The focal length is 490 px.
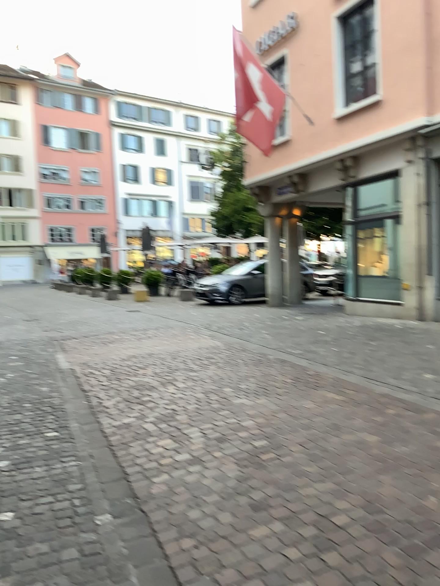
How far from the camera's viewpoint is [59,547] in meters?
2.33

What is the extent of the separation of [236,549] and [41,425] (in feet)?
8.33

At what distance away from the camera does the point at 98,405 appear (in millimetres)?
4730

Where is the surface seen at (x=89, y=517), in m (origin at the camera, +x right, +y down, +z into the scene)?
(-0.69, 1.24, 2.61)

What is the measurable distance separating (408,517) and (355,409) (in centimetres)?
175

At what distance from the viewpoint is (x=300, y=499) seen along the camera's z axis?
262cm

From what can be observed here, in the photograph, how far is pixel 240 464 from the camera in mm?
3129

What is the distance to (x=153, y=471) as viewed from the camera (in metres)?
3.14

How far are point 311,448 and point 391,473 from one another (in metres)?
0.59

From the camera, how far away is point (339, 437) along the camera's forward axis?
3482 millimetres

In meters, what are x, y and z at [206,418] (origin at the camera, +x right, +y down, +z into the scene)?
(-0.11, 1.11, 4.08)

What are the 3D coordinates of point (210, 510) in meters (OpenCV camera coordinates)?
(-0.04, 1.19, 2.58)

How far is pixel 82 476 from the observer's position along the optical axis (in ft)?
10.3

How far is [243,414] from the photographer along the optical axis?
4141 mm

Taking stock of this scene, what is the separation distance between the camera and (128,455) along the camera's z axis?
3441mm
